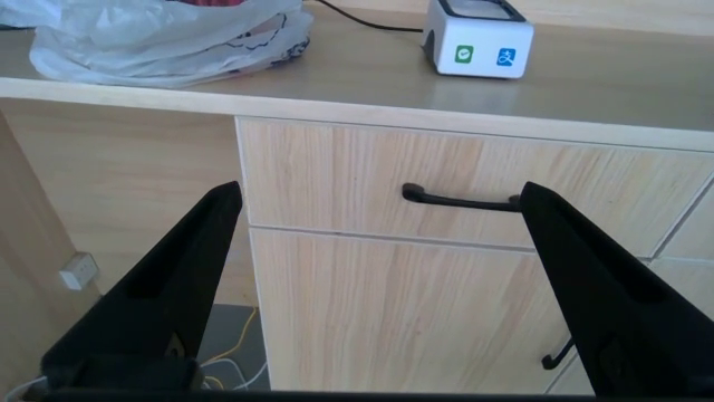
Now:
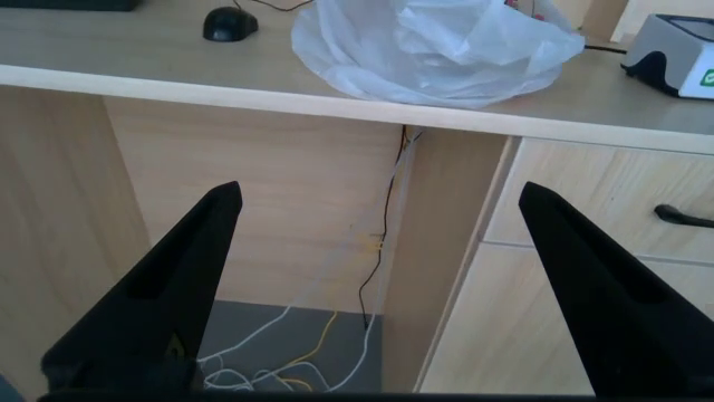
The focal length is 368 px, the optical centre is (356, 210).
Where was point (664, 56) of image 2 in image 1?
[433, 34]
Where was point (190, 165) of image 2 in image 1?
[93, 163]
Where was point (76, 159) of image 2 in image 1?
out of view
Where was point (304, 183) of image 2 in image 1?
[203, 179]
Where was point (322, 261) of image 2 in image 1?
[239, 258]
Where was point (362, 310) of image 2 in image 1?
hidden
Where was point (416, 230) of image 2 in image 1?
hidden
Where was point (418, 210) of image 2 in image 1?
hidden
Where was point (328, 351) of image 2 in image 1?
[247, 347]
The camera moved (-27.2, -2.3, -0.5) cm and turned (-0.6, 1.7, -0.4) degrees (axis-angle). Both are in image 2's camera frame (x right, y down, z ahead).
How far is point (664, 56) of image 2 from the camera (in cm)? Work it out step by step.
Match in image 1: (433, 34)
Lens distortion: small
Without the rotation = (433, 34) rotated by (0.6, -1.7, 0.4) degrees = (423, 31)
Disparity in x = 423 - 664 = -241 px
Pixels from centre = 423 - 356 = 67 px
Depth = (focal length · move right - pixels from centre · move ahead) / disparity = (368 · (-27.2) - 67 · (-0.5)) / (-241) = (-10009.6 - (-33.5)) / (-241) = -9976.1 / (-241) = 41.4 cm
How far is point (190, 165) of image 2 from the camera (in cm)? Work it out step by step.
Match in image 1: (93, 163)
Lens distortion: small
Without the rotation = (93, 163) rotated by (0.6, -1.7, 0.4) degrees = (76, 156)
Disparity in x = 76 - 190 = -114 px
Pixels from centre = 76 - 356 = -280 px
Depth = (focal length · move right - pixels from centre · move ahead) / disparity = (368 · (-27.2) - (-280) · (-0.5)) / (-114) = (-10009.6 - 140) / (-114) = -10149.6 / (-114) = 89.0 cm
